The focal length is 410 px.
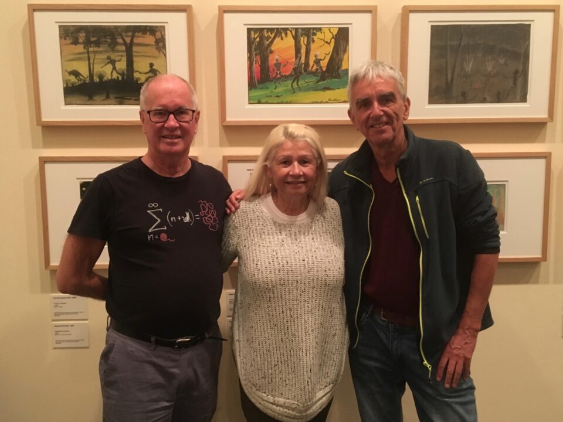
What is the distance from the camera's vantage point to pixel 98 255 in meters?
1.23

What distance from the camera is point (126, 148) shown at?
1.57 metres

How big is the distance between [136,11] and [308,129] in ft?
2.62

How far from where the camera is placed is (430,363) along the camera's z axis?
1.22 meters

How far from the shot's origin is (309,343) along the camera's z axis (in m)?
1.19

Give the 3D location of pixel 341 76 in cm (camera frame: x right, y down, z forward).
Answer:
(23, -51, 155)

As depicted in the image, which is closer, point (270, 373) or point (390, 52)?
point (270, 373)

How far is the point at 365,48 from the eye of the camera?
5.03 ft

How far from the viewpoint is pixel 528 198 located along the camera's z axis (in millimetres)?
1622

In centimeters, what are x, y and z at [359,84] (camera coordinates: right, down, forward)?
(23, -37, 120)

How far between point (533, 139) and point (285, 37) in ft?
3.45

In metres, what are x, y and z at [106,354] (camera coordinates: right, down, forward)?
(-0.52, 0.42, 1.20)

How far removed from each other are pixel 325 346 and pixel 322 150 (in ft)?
1.98

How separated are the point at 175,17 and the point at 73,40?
0.38 meters

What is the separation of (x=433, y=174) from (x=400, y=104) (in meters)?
0.22

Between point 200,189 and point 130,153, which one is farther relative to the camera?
point 130,153

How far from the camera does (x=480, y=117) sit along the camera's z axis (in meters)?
1.57

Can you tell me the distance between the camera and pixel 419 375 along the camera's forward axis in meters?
1.25

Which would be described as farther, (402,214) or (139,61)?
(139,61)

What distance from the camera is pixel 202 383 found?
1249mm

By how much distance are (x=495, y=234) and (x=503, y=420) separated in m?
1.05
